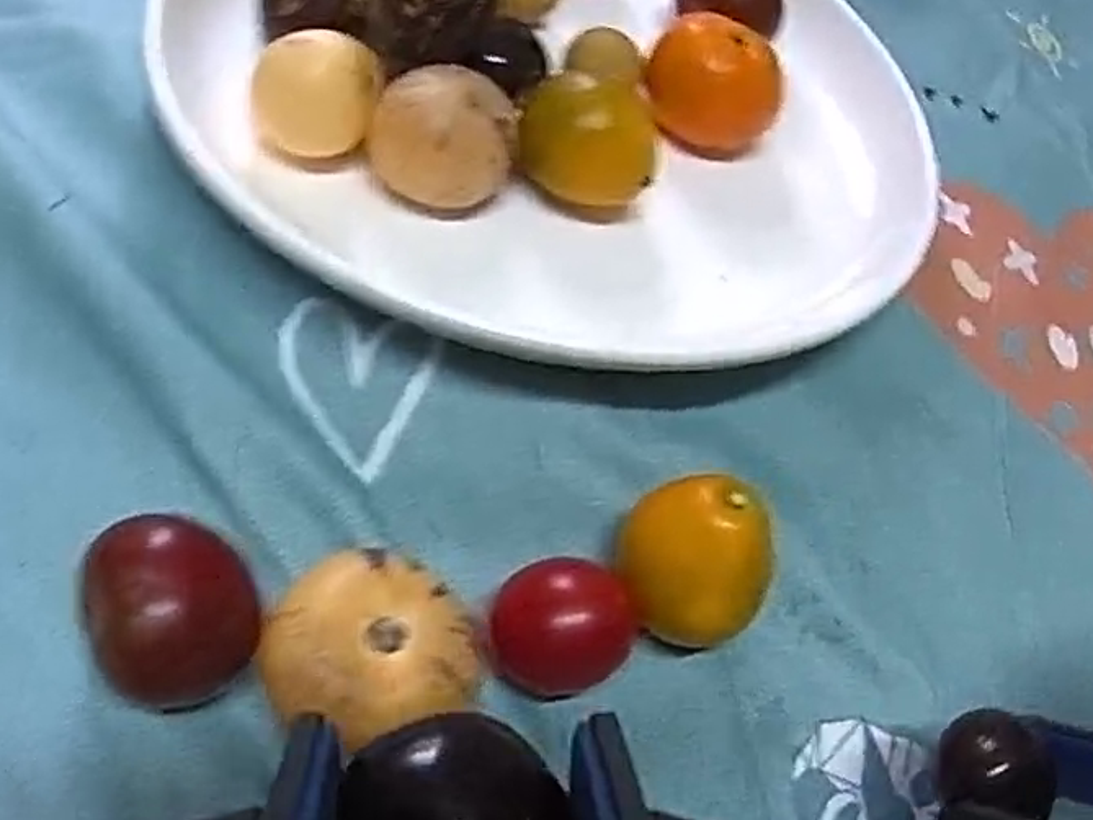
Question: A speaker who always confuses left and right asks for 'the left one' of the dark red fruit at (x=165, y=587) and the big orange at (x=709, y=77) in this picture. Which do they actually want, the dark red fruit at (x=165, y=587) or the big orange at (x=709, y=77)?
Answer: the big orange

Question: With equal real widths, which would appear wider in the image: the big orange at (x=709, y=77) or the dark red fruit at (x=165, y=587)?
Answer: the dark red fruit

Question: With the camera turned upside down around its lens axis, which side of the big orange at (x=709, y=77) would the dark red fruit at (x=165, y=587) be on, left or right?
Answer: right

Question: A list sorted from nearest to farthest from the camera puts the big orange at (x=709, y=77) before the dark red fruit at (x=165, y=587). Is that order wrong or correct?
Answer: wrong

